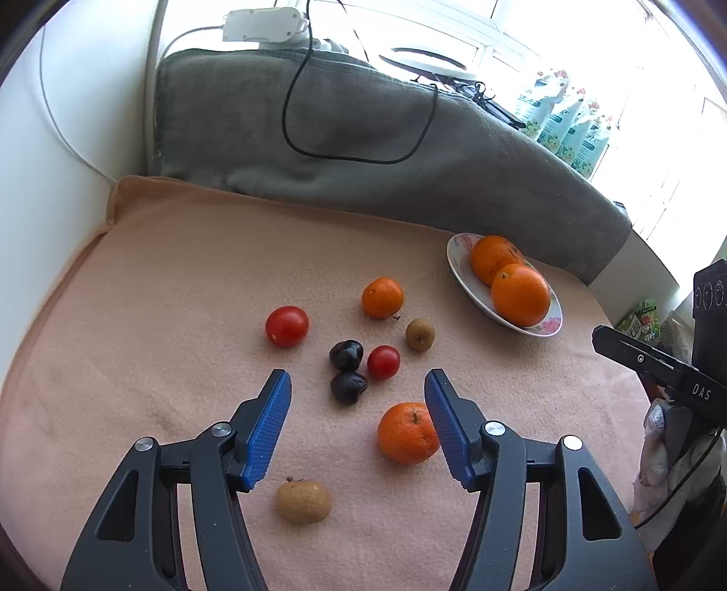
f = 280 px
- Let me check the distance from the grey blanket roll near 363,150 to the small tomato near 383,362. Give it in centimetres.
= 23.3
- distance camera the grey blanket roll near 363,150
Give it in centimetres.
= 28.5
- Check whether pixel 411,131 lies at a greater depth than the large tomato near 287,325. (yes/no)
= yes
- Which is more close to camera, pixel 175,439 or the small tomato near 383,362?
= pixel 175,439
